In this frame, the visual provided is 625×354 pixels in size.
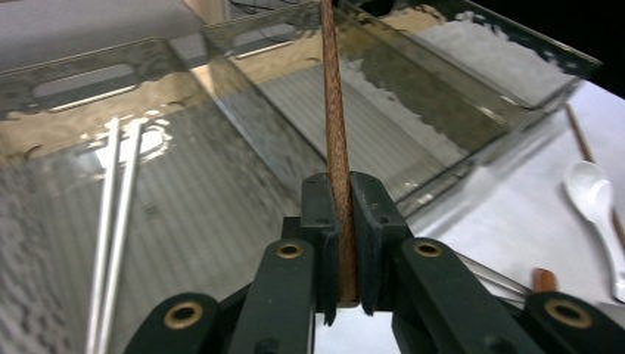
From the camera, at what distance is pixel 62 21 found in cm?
62.4

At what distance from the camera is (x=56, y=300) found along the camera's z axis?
0.696 ft

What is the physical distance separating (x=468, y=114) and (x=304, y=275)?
269 mm

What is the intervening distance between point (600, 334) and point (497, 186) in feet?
0.992

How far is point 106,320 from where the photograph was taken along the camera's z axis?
0.680 ft

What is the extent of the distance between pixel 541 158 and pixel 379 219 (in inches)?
14.10

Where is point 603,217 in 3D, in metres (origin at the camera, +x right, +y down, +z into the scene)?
(0.266, 0.037, 0.290)

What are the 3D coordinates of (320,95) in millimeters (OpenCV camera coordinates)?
(10, -98, 382)

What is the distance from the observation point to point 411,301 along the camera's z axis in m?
0.065

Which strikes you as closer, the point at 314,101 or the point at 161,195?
the point at 161,195

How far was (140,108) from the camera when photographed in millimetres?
334

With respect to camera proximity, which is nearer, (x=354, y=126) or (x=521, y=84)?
(x=354, y=126)

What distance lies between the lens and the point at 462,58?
45.4cm

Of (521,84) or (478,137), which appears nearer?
(478,137)

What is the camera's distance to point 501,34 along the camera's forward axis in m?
0.401

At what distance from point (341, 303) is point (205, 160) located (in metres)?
0.250

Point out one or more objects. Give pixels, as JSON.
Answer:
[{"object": "brown chopstick", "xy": [336, 126]}]

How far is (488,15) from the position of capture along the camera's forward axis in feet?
1.327
